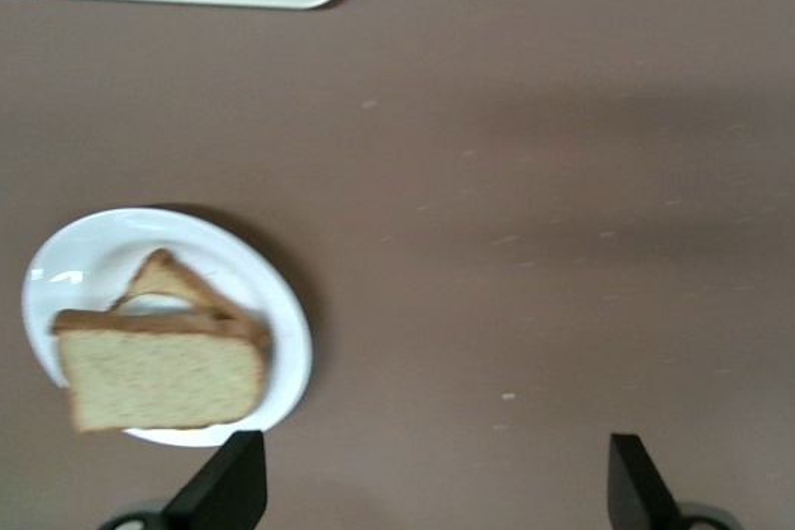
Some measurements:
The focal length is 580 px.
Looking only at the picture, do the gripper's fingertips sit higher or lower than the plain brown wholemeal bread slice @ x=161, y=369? lower
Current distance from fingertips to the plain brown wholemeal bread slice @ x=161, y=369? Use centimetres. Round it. 37
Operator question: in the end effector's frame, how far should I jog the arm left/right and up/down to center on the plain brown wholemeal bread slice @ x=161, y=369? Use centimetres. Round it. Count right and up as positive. [-23, -8]
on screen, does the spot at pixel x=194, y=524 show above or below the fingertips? below
